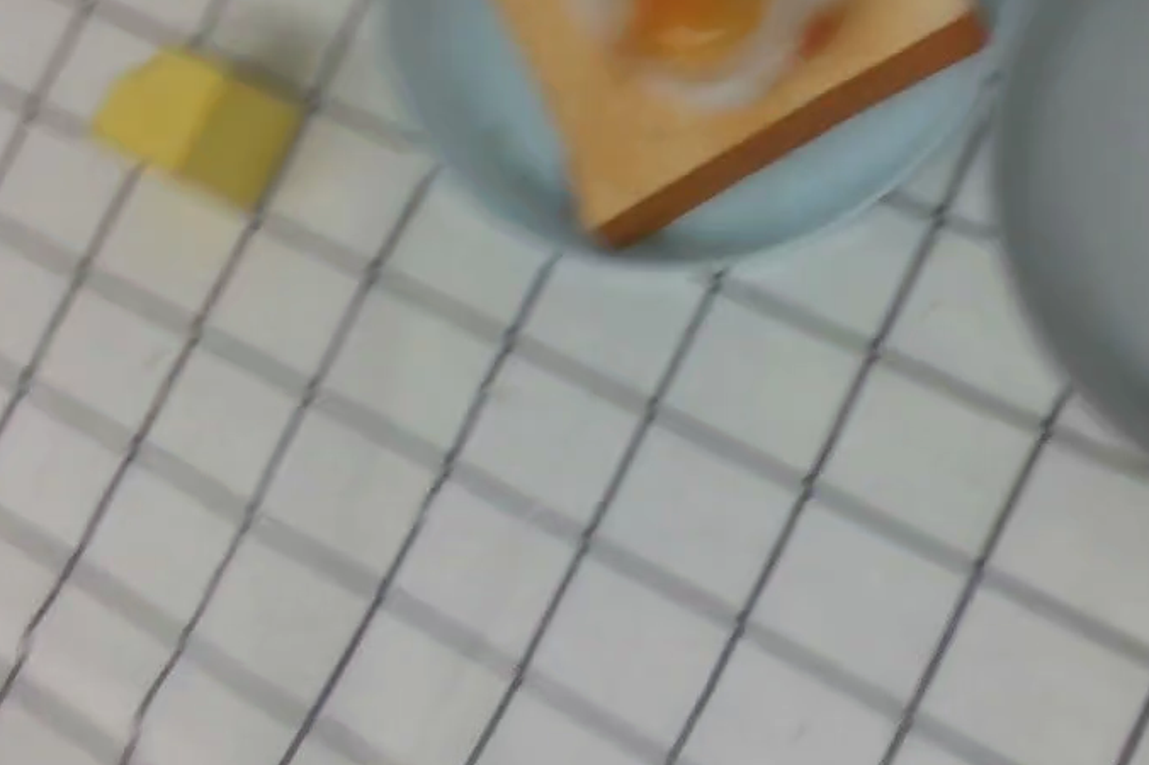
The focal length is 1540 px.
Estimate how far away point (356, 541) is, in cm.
43.1
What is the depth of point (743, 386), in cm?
40.6
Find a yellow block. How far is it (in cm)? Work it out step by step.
Position in the image: (187, 118)
Endpoints: (170, 174), (224, 68)
Apparent size = √((224 − 170)² + (174 − 68)²) = 119 px
Actual size ≈ 3.4 cm
Depth = focal length × actual size / apparent size = 1540 × 3.4 / 119 = 44.0 cm
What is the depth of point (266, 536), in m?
0.440
